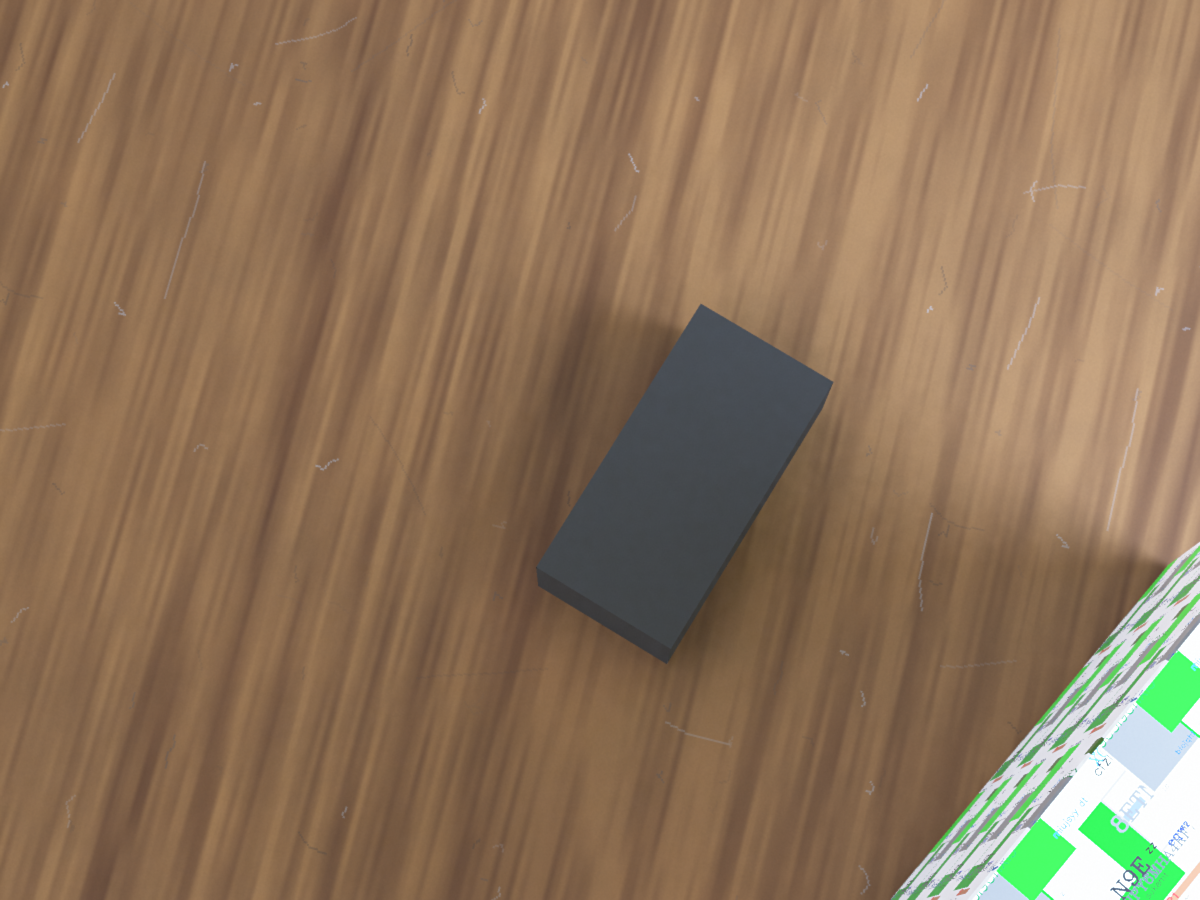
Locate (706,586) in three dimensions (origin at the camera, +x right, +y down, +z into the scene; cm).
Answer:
(3.3, 4.2, 80.8)

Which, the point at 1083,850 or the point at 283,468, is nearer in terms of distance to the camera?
the point at 1083,850

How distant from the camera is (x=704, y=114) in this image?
2.885 ft

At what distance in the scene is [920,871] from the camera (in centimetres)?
80.5

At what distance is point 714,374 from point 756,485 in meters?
0.038

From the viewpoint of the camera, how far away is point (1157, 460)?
856mm

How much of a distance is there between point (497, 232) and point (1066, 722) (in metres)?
0.259

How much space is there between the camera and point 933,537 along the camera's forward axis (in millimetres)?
851

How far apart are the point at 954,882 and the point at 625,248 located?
10.81 inches

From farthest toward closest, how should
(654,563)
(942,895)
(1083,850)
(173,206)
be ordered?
(173,206) > (654,563) > (942,895) > (1083,850)

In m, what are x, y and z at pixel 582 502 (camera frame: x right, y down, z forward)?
(-0.005, 0.016, 0.813)

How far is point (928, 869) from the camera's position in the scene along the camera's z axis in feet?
2.572

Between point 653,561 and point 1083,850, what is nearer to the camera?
point 1083,850

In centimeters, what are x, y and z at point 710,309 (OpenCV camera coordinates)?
(3.5, -4.5, 82.6)

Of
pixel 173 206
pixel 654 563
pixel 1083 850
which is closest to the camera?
pixel 1083 850

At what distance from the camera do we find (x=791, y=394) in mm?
820

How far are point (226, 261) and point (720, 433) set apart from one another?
17.9cm

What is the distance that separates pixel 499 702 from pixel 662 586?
0.072 meters

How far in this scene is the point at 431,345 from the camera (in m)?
0.863

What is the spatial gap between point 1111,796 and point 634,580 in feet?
0.721

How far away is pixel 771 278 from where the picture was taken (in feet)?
2.848

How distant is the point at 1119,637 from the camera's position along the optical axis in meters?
0.803

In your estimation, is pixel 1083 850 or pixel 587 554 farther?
pixel 587 554
